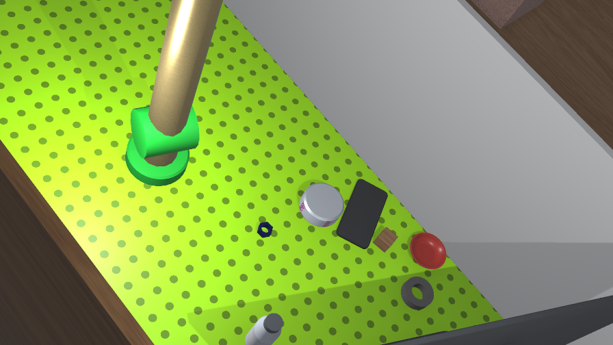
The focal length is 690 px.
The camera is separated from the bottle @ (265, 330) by 1.13 m.
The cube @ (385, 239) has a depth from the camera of 1.37 m.
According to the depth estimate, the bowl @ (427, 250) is 1.42 m from the camera.
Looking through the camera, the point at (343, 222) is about 1.38 m away.
